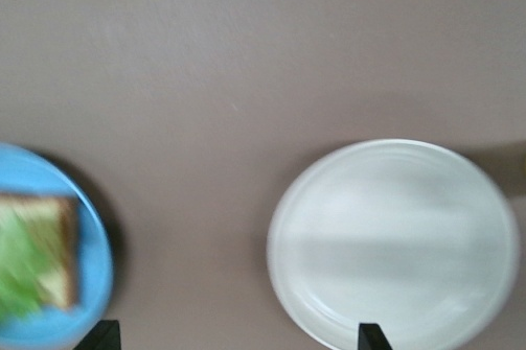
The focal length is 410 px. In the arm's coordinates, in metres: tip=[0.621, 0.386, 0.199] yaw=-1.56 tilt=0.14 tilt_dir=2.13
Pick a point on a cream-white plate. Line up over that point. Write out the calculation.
Cream-white plate: pixel (394, 246)
Where the gripper would land: (280, 216)
Error right in the image ~ 0.098 m
Error up in the image ~ -0.030 m
Image right, in the arm's axes = (cos(yaw), sin(yaw)) = (cos(-1.56), sin(-1.56)) = (0.011, -1.000)
Image up, in the arm's axes = (-sin(yaw), cos(yaw)) = (1.000, 0.011)
Move = error right * image right + error up * image up = 0.098 * (0.011, -1.000) + (-0.030) * (1.000, 0.011) = (-0.029, -0.098) m
New position = tip + move = (0.621, 0.386) + (-0.029, -0.098) = (0.592, 0.288) m
Distance to move = sqrt((-0.029)**2 + (-0.098)**2) = 0.102 m
Lined up already (within 0.02 m)? 0.102 >= 0.02, so no
